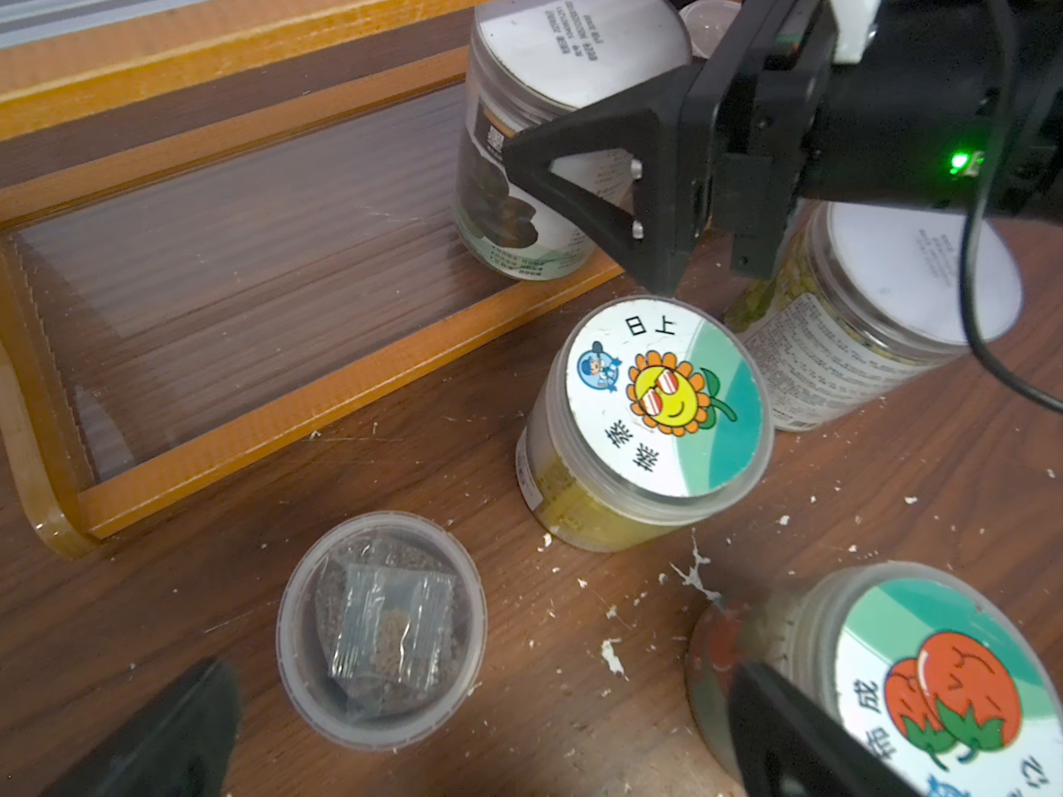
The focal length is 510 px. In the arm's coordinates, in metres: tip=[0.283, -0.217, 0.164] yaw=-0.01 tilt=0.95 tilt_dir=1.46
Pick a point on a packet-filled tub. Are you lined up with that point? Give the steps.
Packet-filled tub: at (380, 619)
Where the gripper would land if lowered straight down: (440, 663)
Error right in the picture ≈ -0.021 m
Error up in the picture ≈ 0.013 m
Picture right, in the arm's axes = (cos(yaw), sin(yaw)) = (cos(-0.01), sin(-0.01)) = (1.000, -0.010)
Picture up, in the arm's axes = (-sin(yaw), cos(yaw)) = (0.010, 1.000)
Move = error right × picture right + error up × picture up = -0.021 × (1.000, -0.010) + 0.013 × (0.010, 1.000) = (-0.021, 0.013) m
Target = tip + move = (0.283, -0.217) + (-0.021, 0.013) = (0.262, -0.204) m
Length of the move = √((-0.021)² + 0.013²) = 0.025 m
Lined up (within 0.02 m)? 0.025 ≥ 0.02, so no
